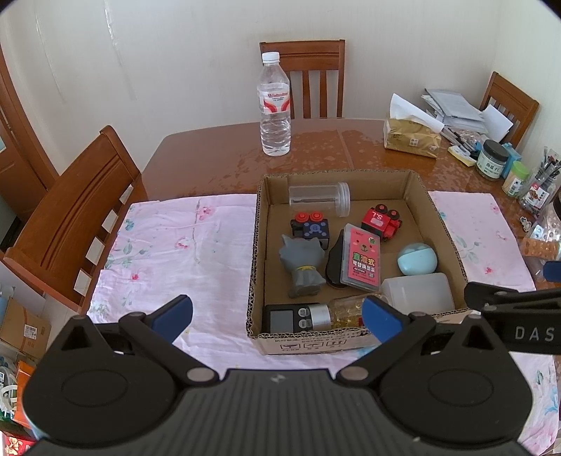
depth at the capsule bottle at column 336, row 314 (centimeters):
25.1
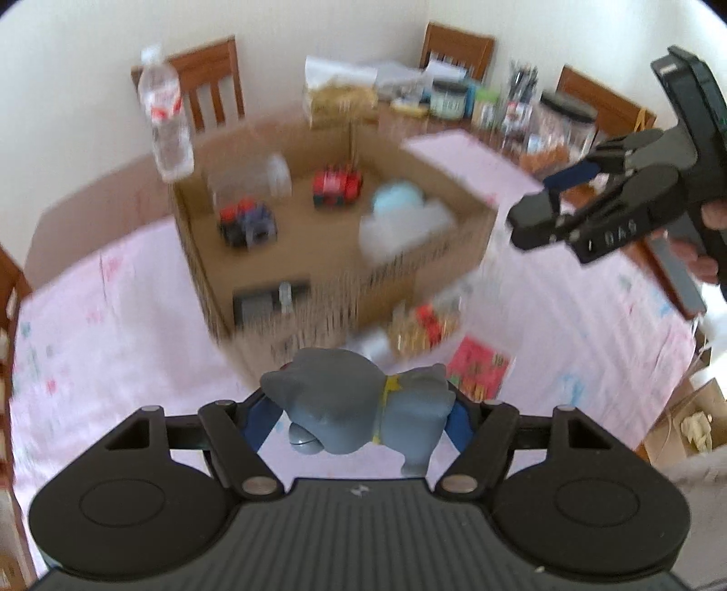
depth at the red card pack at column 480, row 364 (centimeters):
25.2
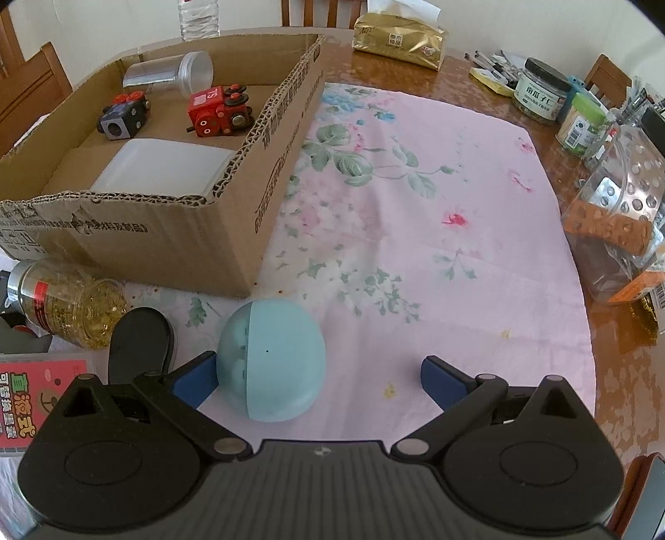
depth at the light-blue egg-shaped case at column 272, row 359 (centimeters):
11.5
